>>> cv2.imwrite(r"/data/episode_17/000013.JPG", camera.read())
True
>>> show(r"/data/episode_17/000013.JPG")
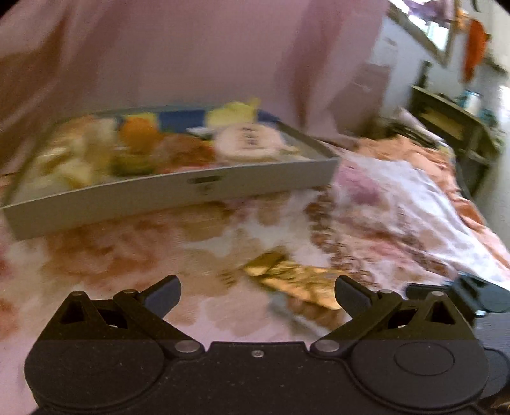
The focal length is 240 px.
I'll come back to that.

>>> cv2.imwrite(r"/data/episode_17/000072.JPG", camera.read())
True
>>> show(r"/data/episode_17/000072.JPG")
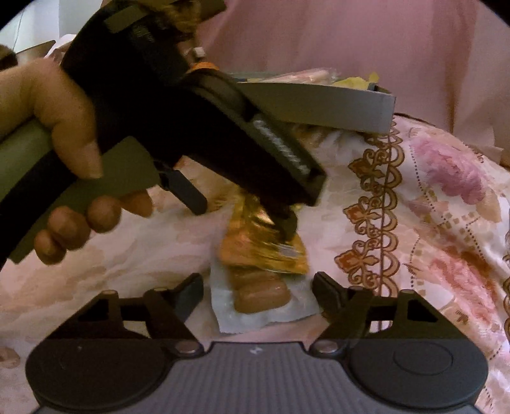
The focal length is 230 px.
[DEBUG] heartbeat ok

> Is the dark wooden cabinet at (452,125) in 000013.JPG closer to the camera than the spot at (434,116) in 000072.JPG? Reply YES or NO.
NO
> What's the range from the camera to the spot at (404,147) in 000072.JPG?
17.9 cm
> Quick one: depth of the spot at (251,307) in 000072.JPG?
13.4 cm
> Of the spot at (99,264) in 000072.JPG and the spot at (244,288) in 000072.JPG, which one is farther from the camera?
The spot at (99,264) in 000072.JPG
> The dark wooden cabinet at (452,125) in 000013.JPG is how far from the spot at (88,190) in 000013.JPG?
119.0 cm
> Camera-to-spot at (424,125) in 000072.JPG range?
21.8 cm
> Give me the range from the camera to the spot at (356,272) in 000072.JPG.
16.0 cm
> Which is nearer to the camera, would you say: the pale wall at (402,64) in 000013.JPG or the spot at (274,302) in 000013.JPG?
The spot at (274,302) in 000013.JPG
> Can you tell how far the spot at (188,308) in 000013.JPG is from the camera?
20.1 cm
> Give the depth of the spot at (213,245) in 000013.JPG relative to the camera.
24.4 cm
